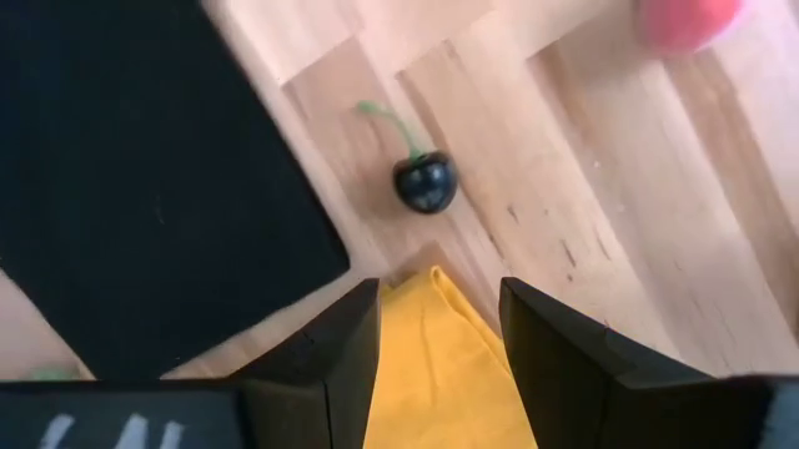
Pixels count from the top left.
If the image were rotated 180 degrees, which side would the black cloth at x=170, y=238 be on, right or left?
Right
Which side border of the image, left or right, has less space between it and the black cloth at x=170, y=238?
Left
